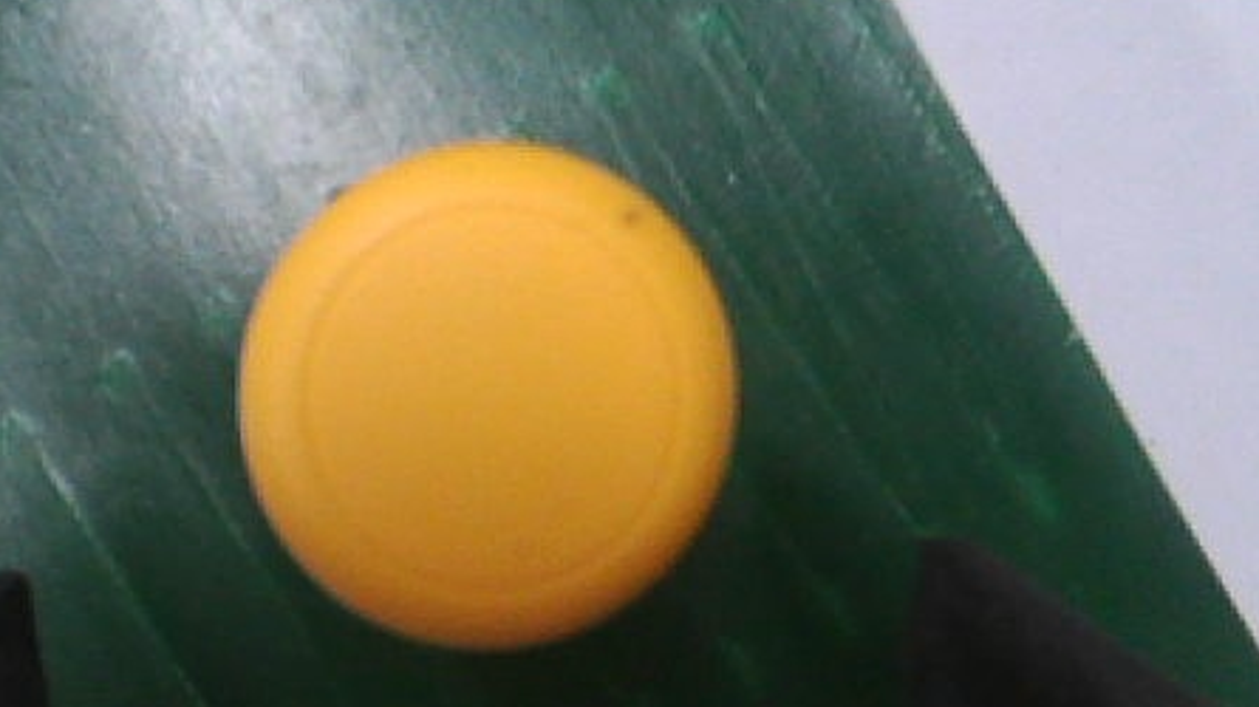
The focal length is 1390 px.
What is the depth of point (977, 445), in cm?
18.1
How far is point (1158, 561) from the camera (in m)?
0.182
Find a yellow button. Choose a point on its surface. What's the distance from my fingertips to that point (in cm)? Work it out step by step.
Where the fingertips would meet: pixel (499, 669), depth ≈ 11.7 cm
Yellow button: pixel (488, 363), depth ≈ 11.0 cm
Forward = object depth − fingertip depth = 11.0 − 11.7 = -0.7 cm
Right of the fingertips ≈ -0.1 cm
Down from the fingertips ≈ -2.6 cm
Distance = √(forward² + right² + down²) = √((-0.7)² + (-0.1)² + (-2.6)²) = 2.7 cm
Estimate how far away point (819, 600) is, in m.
0.181
